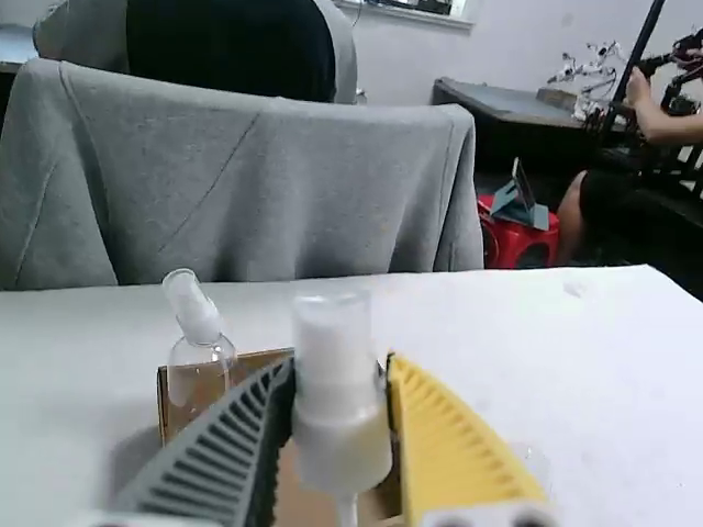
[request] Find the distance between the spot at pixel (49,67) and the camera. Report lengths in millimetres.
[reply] Close to 422 mm.
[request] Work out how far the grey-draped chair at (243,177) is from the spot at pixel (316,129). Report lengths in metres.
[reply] Looks like 0.088 m.
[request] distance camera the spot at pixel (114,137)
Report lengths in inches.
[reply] Estimated at 17.7 in.
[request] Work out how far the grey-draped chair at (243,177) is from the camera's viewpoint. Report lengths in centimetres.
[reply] Depth: 49.6 cm.
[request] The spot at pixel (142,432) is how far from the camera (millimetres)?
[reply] I'd say 361 mm.
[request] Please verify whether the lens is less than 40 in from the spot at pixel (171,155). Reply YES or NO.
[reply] YES.
